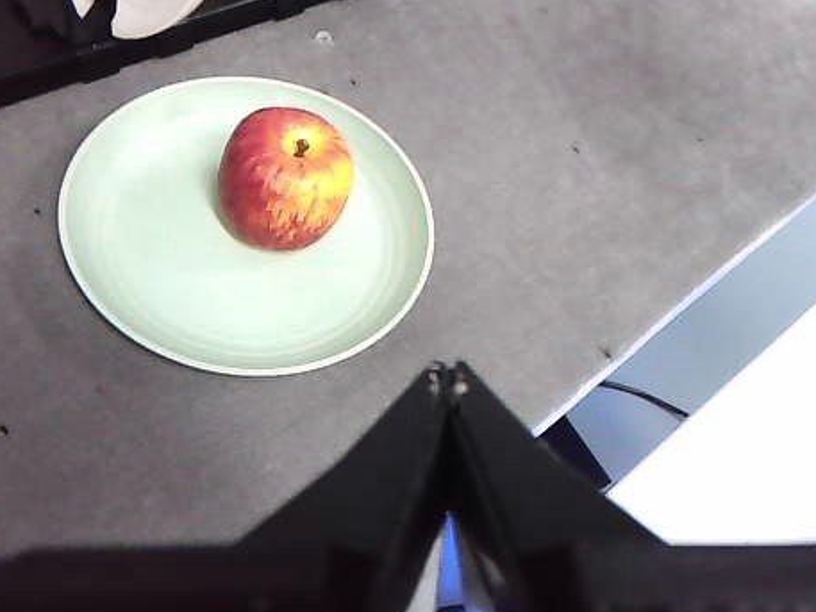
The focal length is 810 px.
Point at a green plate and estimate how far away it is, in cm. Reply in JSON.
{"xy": [229, 306], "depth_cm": 43.4}
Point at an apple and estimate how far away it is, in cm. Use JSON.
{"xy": [284, 166], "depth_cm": 41.9}
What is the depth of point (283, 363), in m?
0.417
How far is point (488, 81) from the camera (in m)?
0.598
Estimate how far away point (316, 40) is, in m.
0.573
